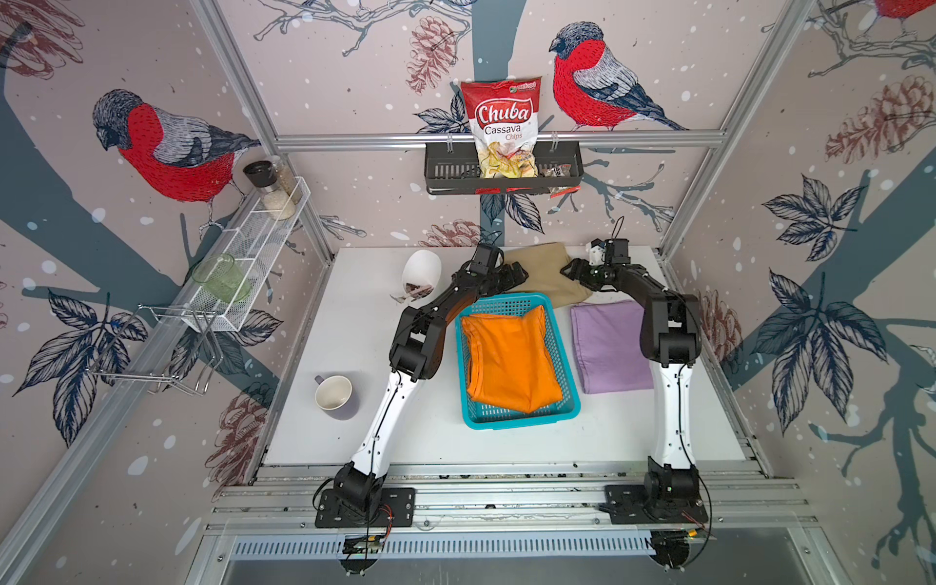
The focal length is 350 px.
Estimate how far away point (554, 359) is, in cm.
89.7
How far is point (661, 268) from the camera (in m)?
1.216
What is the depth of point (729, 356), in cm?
97.5
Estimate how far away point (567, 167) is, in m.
0.931
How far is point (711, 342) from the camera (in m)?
1.044
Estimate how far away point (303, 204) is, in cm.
91.8
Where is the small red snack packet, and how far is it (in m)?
(572, 189), 0.918 m
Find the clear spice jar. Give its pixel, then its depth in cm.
(287, 179), 87.1 cm
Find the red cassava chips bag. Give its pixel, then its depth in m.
(505, 141), 0.854 m
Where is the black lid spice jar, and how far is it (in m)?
(278, 206), 0.844 m
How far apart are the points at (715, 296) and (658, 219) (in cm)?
32.3
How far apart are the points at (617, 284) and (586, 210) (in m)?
0.392
